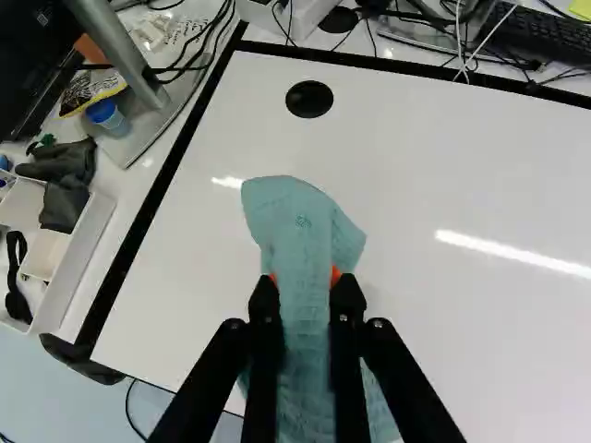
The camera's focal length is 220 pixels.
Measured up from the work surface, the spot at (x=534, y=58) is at 2cm.
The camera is 32cm above the work surface.
